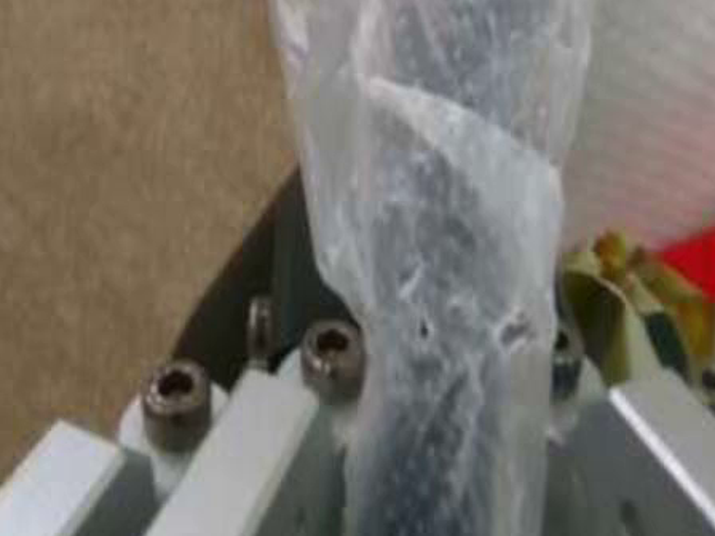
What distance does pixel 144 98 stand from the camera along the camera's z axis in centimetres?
51.5

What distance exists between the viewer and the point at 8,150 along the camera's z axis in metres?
0.46

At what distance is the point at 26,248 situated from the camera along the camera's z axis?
441 millimetres

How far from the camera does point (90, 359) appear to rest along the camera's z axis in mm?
427

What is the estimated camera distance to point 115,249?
18.09 inches

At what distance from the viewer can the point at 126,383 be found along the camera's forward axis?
0.43 metres

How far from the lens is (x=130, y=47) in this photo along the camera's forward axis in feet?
1.73

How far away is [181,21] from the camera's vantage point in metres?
0.55

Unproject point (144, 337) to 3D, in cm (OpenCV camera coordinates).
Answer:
(-12.3, 2.9, 44.4)

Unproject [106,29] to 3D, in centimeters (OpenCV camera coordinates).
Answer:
(-17.7, -12.6, 52.6)

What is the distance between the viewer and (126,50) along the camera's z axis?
1.725ft

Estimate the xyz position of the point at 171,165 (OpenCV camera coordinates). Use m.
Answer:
(-0.122, -0.051, 0.498)

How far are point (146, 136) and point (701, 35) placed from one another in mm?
418
